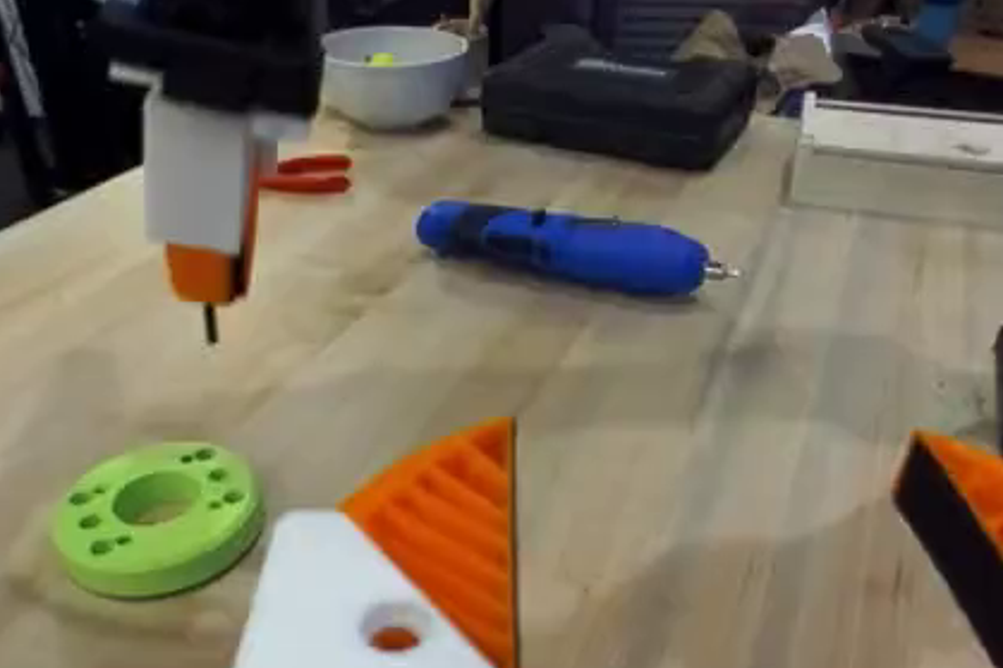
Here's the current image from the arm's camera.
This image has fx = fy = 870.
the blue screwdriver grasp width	4.3 centimetres
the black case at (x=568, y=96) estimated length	24.6 centimetres
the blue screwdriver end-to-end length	22.7 centimetres
